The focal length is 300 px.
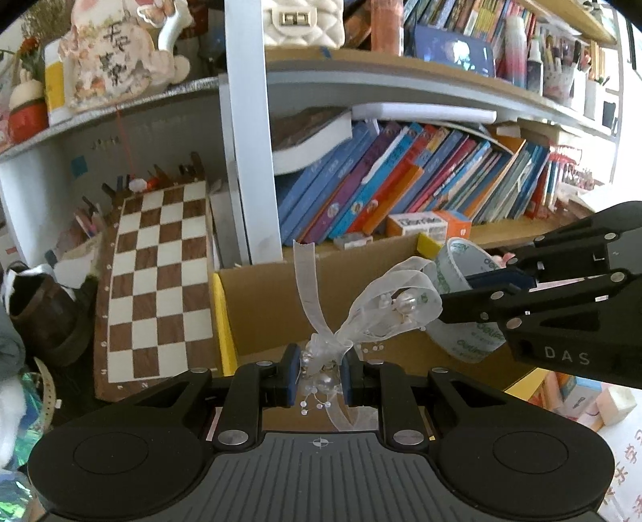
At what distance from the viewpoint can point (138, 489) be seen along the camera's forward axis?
0.037 meters

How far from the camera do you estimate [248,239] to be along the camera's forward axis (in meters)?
0.349

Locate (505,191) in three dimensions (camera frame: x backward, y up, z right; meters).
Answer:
(-0.531, 0.179, 0.389)

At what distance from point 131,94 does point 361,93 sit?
0.448 m

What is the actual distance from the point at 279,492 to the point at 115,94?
13.93 inches

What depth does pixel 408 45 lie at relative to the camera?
1.105 ft

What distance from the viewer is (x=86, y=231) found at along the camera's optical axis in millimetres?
415

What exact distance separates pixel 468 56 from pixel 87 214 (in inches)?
27.92

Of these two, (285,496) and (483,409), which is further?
(483,409)

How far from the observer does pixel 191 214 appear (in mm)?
343

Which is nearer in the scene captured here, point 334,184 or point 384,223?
point 334,184

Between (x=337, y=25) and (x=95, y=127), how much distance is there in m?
0.521

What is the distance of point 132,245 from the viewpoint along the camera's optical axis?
314 millimetres

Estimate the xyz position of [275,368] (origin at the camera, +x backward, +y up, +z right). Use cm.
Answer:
(-10.3, -3.3, -1.7)

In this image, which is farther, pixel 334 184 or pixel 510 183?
pixel 510 183

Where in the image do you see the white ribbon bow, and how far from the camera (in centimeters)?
(361, 317), 13.6 centimeters

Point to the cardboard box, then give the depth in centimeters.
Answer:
(261,305), 30.6 centimeters

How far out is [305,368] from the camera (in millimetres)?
128

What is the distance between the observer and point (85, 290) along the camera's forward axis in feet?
1.073
